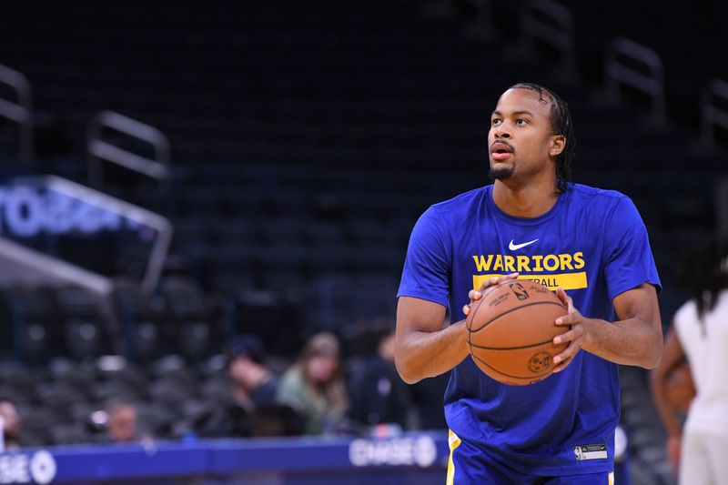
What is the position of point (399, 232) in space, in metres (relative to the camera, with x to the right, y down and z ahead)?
(0.44, -0.13, 31.03)

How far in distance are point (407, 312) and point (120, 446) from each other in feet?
23.5

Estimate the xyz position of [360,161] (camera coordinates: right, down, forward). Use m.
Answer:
(-0.05, -1.18, 36.12)

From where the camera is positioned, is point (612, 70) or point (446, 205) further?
point (612, 70)

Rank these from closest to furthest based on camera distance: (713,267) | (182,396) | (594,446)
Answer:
(594,446)
(713,267)
(182,396)

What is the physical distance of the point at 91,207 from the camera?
91.3 ft

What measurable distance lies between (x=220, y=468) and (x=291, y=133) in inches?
905

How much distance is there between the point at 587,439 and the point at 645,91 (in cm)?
3485

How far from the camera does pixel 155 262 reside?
92.6 feet

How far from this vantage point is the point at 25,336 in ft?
81.5

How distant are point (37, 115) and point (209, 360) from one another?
7.95 meters

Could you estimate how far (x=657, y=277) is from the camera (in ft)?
23.4

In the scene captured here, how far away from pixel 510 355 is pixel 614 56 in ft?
117

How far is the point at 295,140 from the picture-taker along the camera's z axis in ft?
119

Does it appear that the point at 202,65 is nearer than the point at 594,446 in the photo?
No

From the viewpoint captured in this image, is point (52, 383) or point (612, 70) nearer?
point (52, 383)

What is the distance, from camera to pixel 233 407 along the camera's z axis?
1747 centimetres

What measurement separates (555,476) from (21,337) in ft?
59.9

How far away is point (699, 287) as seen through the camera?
1160cm

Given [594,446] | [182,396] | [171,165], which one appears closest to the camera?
[594,446]

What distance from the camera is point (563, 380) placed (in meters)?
7.03

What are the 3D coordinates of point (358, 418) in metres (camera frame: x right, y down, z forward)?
(-0.04, 1.29, 18.20)

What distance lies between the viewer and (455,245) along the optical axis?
7.18 metres
